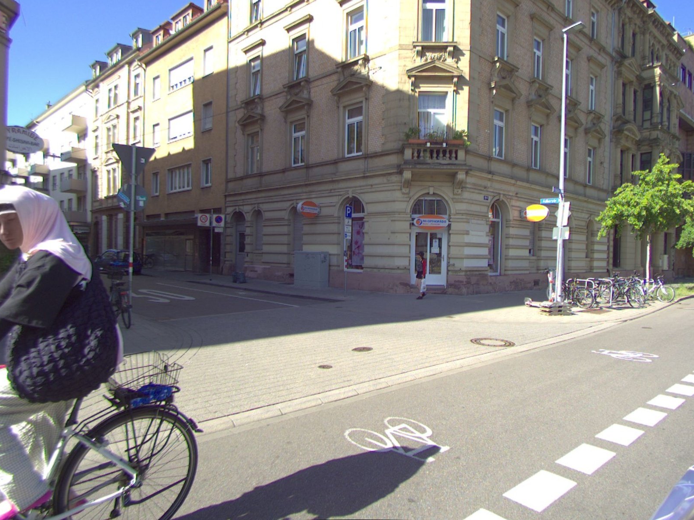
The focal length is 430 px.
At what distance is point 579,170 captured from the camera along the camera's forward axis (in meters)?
21.7

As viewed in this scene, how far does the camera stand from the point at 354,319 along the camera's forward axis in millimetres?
10260

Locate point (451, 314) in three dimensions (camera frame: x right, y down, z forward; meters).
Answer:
(2.72, 1.37, 11.18)

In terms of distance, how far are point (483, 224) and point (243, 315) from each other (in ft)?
33.7

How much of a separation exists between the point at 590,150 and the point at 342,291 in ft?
52.4

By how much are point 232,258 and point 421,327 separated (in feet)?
55.3

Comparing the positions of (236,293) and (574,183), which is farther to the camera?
(574,183)

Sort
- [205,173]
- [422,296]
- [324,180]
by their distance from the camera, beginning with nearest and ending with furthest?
[422,296], [324,180], [205,173]

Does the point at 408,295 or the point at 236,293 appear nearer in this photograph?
the point at 408,295

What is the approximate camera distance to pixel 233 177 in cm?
2352

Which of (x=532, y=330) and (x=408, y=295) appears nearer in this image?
(x=532, y=330)

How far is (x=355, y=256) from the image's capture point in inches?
722

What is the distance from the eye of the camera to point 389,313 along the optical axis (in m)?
11.4

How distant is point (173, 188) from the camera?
28.7 meters

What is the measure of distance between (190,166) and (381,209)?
15746 millimetres

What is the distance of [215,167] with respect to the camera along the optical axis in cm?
2478

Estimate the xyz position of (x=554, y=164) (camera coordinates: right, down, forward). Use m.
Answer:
(9.79, -4.35, 20.09)

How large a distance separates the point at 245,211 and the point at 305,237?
192 inches

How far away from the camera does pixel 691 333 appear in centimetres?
892

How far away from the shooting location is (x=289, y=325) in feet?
30.4

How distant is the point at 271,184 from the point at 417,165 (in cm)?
847

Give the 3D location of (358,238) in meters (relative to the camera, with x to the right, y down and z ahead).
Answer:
(0.50, -0.86, 18.13)

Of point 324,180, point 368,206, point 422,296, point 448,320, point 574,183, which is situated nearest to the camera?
point 448,320
